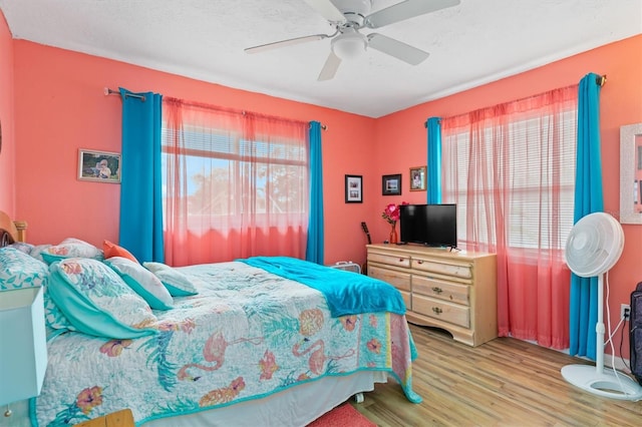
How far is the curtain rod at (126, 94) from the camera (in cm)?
294.9
